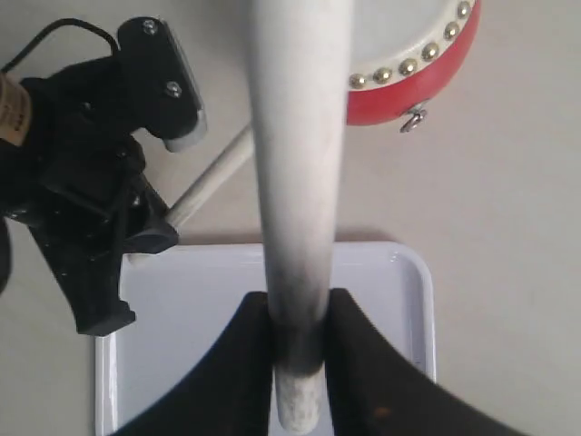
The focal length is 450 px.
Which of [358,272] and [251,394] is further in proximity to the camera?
[358,272]

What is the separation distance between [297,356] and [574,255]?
27.9 centimetres

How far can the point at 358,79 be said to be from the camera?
239mm

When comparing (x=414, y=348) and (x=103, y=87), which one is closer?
(x=103, y=87)

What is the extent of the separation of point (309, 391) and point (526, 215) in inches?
10.14

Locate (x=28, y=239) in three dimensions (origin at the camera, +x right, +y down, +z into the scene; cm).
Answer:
(-22.5, 3.3, 39.0)

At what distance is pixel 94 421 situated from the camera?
37.2 centimetres

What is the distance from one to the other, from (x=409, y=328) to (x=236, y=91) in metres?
0.22

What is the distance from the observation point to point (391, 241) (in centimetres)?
32.8

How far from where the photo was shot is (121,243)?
0.24 meters

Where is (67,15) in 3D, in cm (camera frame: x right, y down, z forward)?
(-19.1, -16.0, 39.1)

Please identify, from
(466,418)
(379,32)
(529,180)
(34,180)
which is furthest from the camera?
(529,180)

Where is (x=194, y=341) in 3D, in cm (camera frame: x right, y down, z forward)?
(-7.5, 11.2, 35.7)

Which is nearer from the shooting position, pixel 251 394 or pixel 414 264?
pixel 251 394

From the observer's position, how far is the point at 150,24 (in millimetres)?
219

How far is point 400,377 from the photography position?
0.249ft

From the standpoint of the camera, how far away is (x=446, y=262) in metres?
0.32

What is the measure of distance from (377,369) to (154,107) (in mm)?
187

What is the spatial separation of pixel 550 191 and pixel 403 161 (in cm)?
10.0

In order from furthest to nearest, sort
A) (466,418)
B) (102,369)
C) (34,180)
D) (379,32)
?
(102,369)
(379,32)
(34,180)
(466,418)

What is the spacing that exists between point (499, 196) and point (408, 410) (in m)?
0.28

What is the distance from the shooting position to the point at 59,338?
38.1 cm

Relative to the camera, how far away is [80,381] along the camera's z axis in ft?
1.23
